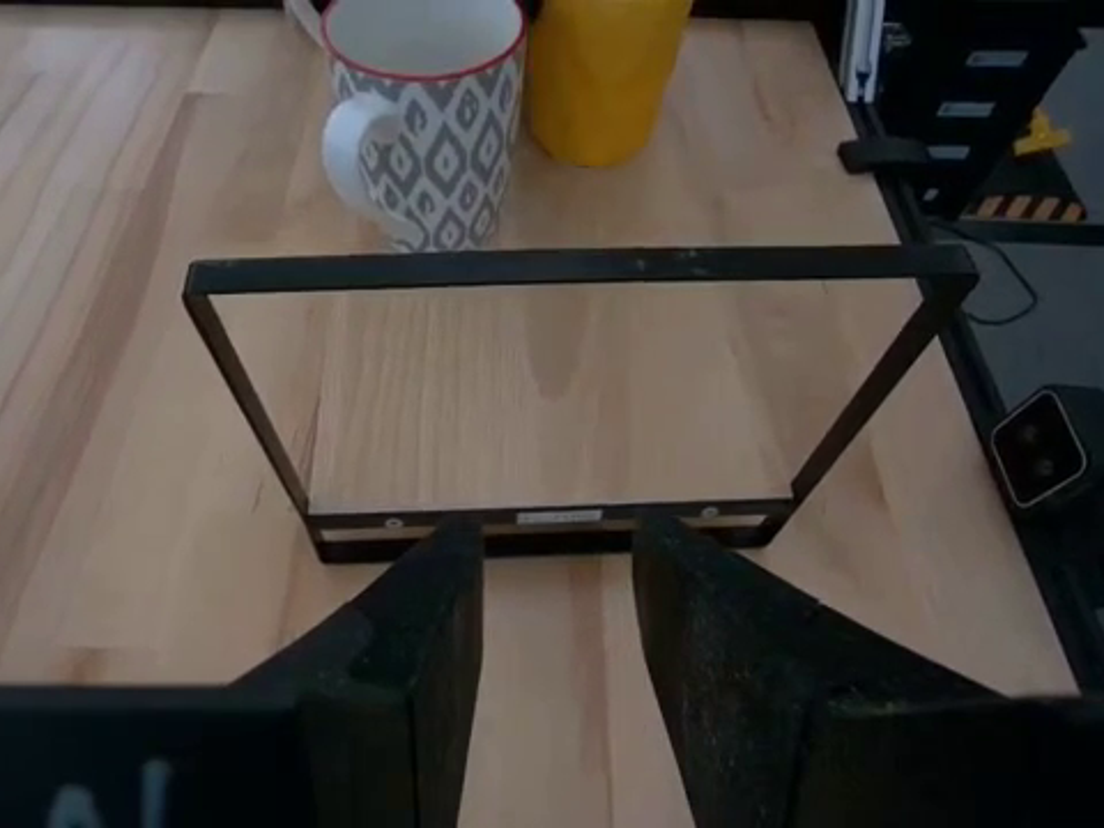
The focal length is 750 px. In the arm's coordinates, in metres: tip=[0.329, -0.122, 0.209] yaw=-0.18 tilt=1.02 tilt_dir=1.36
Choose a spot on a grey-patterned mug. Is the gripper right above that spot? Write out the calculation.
Grey-patterned mug: at (428, 127)
Going straight down, the gripper lands: below the picture
Error right in the picture ~ -0.037 m
Error up in the picture ~ 0.227 m
Picture right, in the arm's axes = (cos(yaw), sin(yaw)) = (cos(-0.18), sin(-0.18)) = (0.984, -0.179)
Picture up, in the arm's axes = (-sin(yaw), cos(yaw)) = (0.179, 0.984)
Move = error right * picture right + error up * picture up = -0.037 * (0.984, -0.179) + 0.227 * (0.179, 0.984) = (0.004, 0.230) m
New position = tip + move = (0.329, -0.122) + (0.004, 0.230) = (0.333, 0.108) m
Length of the move = sqrt(0.004**2 + 0.230**2) = 0.230 m
Lined up (within 0.02 m)? 0.230 >= 0.02, so no
